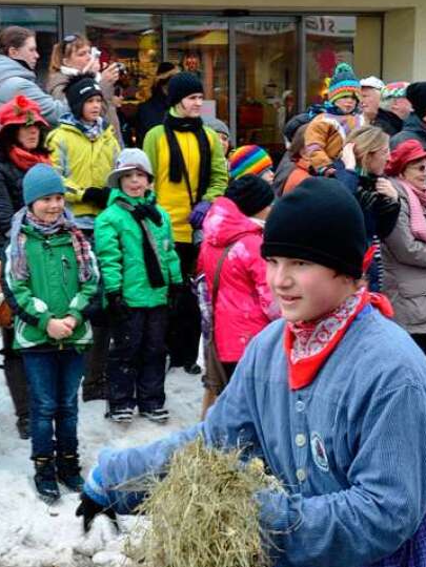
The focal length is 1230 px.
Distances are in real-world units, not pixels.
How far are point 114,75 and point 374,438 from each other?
23.0 feet

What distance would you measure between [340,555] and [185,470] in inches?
15.6

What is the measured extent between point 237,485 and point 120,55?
1161 cm

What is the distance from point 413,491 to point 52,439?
4480mm

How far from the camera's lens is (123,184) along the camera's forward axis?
8003mm

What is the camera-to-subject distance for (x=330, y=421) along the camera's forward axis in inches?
113

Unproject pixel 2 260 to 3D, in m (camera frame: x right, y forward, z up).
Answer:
(-1.36, 7.97, 0.15)

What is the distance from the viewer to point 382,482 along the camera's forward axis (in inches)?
107

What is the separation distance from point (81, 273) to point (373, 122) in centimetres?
421

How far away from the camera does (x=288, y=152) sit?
349 inches

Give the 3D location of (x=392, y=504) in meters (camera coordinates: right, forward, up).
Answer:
(0.40, 2.71, -0.49)

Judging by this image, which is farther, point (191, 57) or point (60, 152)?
point (191, 57)

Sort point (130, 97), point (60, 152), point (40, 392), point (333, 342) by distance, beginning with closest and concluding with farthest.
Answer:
point (333, 342) < point (40, 392) < point (60, 152) < point (130, 97)

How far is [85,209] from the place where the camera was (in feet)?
27.5

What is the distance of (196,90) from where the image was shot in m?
9.14

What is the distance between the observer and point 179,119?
9103 millimetres

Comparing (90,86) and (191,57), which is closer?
(90,86)

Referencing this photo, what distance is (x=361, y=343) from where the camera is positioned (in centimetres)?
291

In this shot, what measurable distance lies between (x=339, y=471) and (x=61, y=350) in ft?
14.0

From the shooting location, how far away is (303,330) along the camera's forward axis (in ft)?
9.82

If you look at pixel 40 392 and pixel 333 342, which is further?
pixel 40 392

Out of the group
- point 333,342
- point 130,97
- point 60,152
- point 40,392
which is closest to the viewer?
point 333,342

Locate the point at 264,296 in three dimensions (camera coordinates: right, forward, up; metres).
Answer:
(0.31, 7.49, -0.08)
